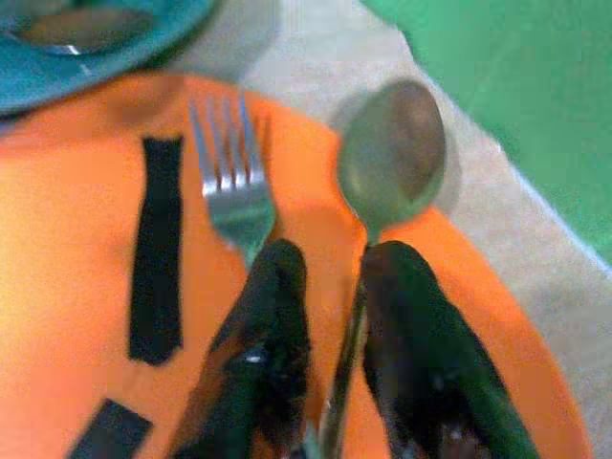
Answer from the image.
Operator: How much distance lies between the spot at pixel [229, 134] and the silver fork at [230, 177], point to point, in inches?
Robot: About 0.8 in apart.
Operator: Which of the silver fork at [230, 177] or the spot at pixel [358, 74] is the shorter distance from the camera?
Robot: the silver fork at [230, 177]
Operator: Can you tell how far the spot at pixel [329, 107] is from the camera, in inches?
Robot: 7.1 in from the camera.
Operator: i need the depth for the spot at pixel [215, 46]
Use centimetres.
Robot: Around 19.1 cm.
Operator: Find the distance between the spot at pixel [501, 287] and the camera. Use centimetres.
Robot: I'd say 14.3 cm.
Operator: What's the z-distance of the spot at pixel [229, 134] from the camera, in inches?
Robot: 6.0 in from the camera.
